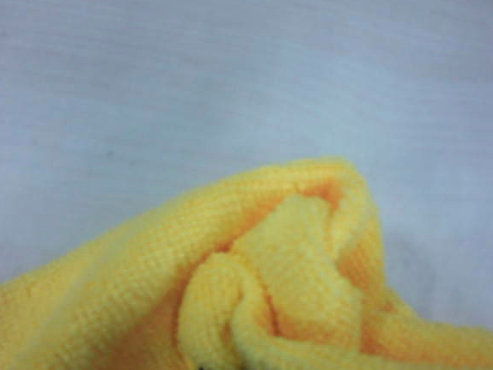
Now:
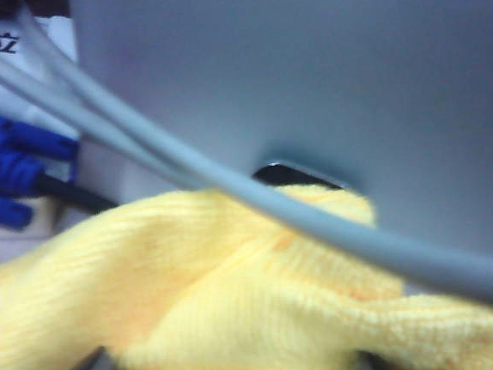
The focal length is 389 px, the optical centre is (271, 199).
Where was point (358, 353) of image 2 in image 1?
moved
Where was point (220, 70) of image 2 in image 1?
out of view
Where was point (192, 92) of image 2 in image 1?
out of view
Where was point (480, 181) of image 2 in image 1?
out of view
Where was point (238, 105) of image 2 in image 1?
out of view
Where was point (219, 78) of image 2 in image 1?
out of view
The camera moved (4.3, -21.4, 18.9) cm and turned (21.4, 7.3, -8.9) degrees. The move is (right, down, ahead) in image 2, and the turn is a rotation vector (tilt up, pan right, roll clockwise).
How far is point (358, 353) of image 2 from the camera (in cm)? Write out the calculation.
In image 1: it moved, so can't triangulate
Estimated depth ≈ 8.9 cm
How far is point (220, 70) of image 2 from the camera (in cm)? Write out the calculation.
In image 1: out of view, so can't triangulate
Estimated depth ≈ 12.2 cm
